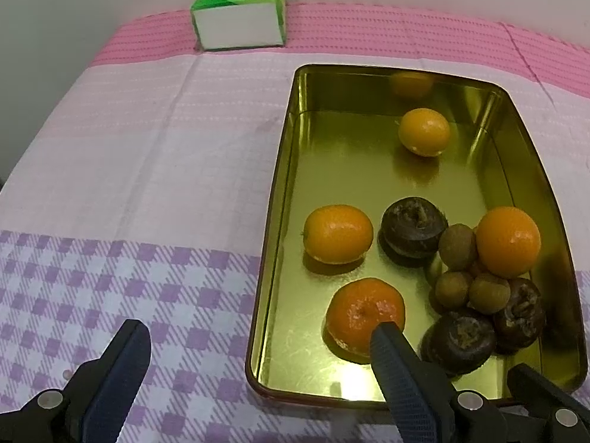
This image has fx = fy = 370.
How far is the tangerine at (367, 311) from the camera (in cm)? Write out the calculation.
Real size ≈ 4.1 cm
Edge pixels: (332, 339), (395, 289)
Size in pixels = √((395 - 332)² + (339 - 289)²) = 80 px
Depth = focal length × real size / size in pixels = 370 × 4.1 / 80 = 19.0 cm
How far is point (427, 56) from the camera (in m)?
0.341
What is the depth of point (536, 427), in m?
0.061
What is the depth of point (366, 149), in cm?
27.1
